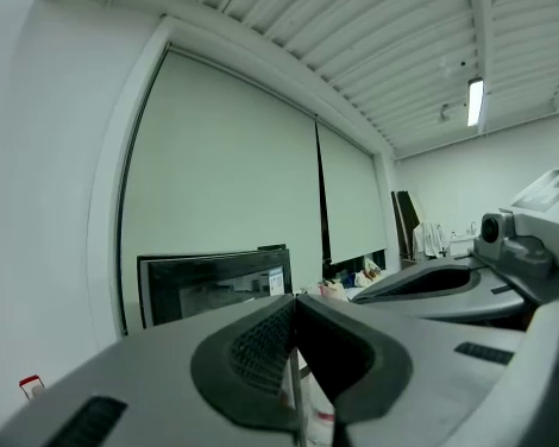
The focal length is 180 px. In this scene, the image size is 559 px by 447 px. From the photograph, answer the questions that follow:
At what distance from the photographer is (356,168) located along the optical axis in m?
2.498

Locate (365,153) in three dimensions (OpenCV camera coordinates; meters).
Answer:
(1.541, -1.239, 2.842)

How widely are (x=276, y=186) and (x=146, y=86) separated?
1206 mm

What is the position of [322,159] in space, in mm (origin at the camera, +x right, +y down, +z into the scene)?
(502, -742, 1963)

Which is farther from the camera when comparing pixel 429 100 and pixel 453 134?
pixel 453 134

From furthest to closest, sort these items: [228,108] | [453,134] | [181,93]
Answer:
[453,134] → [228,108] → [181,93]

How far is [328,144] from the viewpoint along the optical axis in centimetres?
209.4

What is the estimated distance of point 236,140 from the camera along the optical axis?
4.224 feet

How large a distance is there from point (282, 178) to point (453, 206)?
11.726ft

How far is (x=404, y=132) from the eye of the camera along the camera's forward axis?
2752 millimetres

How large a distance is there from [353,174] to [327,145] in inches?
26.13

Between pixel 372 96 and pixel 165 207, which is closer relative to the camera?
pixel 165 207

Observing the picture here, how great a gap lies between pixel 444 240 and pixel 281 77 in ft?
10.123

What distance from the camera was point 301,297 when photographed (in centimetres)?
10.6

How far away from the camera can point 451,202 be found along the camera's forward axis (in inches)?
104.53

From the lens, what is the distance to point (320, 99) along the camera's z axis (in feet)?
5.730

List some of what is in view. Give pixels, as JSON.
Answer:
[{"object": "fridge", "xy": [213, 282]}]

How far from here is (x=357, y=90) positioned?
1.860 metres
